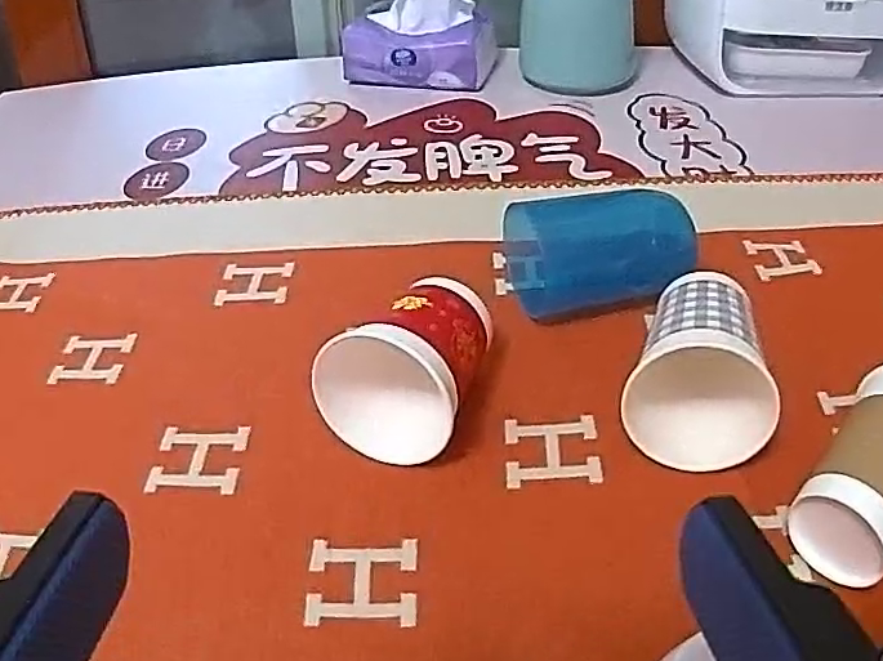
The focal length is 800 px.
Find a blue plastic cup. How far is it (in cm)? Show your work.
Position in the image: (600, 250)
Opposite edges: (504, 265), (698, 243)
Apparent span = √((698 - 504)² + (265 - 243)²) = 195 px
Physical span ≈ 11.7 cm
Depth = focal length · physical span / apparent span = 800 · 11.7 / 195 = 48.0 cm
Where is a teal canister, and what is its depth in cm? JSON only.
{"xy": [578, 16], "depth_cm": 69.7}
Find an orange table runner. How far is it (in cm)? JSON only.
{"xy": [223, 576], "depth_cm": 32.9}
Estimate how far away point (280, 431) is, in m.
0.403
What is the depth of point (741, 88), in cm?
72.6
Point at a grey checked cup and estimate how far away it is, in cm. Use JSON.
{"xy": [700, 373], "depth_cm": 34.3}
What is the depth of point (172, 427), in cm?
40.7
